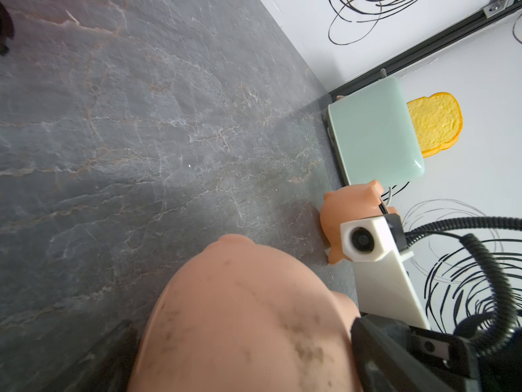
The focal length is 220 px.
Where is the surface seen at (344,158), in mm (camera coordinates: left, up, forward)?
(-199, 85, 549)

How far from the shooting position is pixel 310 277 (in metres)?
0.101

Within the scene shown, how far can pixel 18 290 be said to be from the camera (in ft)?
0.264

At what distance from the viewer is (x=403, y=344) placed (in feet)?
0.497

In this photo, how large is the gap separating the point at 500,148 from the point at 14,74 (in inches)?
33.15

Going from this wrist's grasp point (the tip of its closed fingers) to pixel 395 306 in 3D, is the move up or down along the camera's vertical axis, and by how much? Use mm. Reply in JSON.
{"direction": "down", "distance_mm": 32}

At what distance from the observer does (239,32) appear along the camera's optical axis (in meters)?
0.305

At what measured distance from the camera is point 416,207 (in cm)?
65.2

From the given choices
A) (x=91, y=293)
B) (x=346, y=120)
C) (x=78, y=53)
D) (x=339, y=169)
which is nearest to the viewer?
(x=91, y=293)

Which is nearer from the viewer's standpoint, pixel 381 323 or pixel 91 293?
pixel 91 293

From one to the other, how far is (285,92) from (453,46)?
0.566 metres

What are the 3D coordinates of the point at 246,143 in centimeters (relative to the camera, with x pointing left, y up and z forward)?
(1.8, 5.5, 25.1)

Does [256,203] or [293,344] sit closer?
[293,344]

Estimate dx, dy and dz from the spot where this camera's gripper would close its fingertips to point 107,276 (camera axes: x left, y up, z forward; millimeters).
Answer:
(72, 12, 14)

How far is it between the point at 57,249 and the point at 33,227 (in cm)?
1.3

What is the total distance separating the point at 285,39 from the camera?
484 mm

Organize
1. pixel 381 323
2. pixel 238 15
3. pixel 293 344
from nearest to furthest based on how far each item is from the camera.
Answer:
pixel 293 344, pixel 381 323, pixel 238 15

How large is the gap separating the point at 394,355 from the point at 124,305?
122 mm

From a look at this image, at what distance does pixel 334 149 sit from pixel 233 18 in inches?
14.49

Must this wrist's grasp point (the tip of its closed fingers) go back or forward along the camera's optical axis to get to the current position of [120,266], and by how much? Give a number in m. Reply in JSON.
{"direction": "forward", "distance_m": 0.019}

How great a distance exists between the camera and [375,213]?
319 millimetres

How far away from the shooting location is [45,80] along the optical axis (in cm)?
10.4

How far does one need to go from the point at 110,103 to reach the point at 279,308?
0.481ft

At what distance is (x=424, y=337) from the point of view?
16.1 cm

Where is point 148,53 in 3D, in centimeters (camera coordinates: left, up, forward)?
(8.8, 10.3, 16.4)

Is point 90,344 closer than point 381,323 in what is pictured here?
Yes

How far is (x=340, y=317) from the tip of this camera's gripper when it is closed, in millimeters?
42
